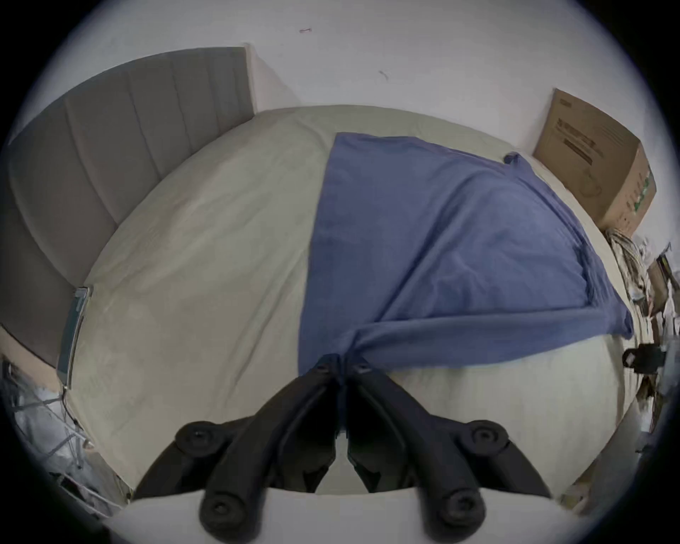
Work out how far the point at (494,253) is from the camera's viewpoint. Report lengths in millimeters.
approx. 193mm
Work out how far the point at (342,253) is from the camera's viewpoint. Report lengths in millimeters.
approx. 187mm
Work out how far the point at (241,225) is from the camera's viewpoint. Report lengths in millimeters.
approx. 208mm
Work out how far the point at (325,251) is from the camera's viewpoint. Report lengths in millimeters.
approx. 187mm
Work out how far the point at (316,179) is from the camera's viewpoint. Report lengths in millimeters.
approx. 259mm
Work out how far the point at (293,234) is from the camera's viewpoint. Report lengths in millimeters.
approx. 198mm
